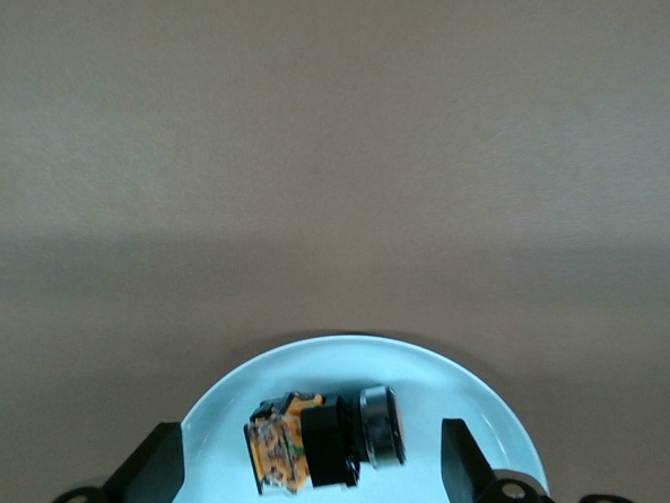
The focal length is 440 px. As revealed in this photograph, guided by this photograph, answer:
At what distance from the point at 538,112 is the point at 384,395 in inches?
5.80

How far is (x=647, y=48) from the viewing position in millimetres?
197

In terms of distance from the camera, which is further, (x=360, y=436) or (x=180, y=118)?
(x=180, y=118)

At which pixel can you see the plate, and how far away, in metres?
(473, 400), 0.204 metres

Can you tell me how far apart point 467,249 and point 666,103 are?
0.111m

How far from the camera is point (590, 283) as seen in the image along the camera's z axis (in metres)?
0.206

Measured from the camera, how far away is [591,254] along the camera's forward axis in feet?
0.672

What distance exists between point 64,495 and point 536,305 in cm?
19.5

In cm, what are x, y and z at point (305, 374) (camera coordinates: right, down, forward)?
(-1.4, 6.0, 21.2)

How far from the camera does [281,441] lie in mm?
189

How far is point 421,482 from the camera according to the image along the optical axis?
8.41 inches

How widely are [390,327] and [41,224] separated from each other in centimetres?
17.8

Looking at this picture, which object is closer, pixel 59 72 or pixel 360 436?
pixel 360 436

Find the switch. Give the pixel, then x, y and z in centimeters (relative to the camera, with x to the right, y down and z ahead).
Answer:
(322,439), at (-0.5, 8.0, 18.4)

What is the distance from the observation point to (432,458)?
0.212 metres

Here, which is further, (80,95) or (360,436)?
(80,95)

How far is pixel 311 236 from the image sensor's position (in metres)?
0.210

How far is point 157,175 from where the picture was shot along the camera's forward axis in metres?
0.212

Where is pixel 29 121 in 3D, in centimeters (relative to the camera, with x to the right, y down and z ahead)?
(-14.6, -6.2, 21.2)
